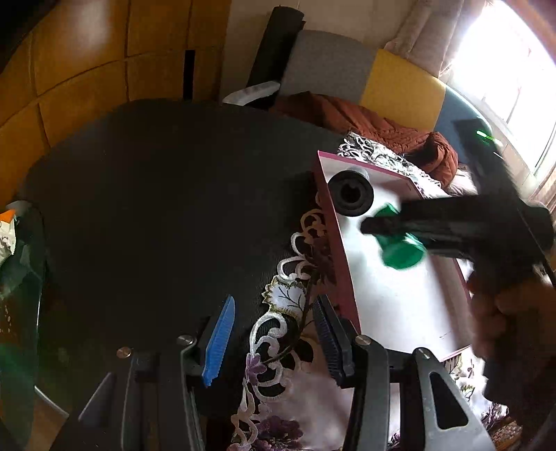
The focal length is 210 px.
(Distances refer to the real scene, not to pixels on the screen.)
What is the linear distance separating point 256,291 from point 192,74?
1.171 metres

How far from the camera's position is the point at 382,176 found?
0.323 meters

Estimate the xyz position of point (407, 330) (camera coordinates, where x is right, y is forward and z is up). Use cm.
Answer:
(13.9, 17.6, -9.1)

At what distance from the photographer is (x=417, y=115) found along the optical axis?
0.683 meters

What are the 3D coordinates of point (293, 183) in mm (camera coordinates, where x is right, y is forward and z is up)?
(27, 288, 81)

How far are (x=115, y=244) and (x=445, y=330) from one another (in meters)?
0.390

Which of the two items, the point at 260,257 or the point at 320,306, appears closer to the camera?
the point at 320,306

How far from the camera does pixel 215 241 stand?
0.208 m

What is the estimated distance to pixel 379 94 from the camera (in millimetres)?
699

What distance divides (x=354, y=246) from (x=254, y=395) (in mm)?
184

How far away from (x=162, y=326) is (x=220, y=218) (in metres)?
0.129

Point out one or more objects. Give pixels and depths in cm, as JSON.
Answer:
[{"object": "brown blanket", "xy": [375, 125], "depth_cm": 66.8}, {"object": "black cylinder", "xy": [351, 194], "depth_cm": 24.0}, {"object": "tray", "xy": [393, 302], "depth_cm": 19.5}, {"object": "dark round table", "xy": [156, 208], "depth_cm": 22.0}, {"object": "white embroidered cloth", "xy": [292, 392], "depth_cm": 13.3}]

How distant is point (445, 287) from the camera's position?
0.718 feet

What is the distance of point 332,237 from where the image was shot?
0.706 feet

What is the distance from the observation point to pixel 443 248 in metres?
0.165

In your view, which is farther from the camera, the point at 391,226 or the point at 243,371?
the point at 391,226

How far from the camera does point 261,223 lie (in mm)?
233

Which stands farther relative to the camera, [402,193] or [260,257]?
[402,193]
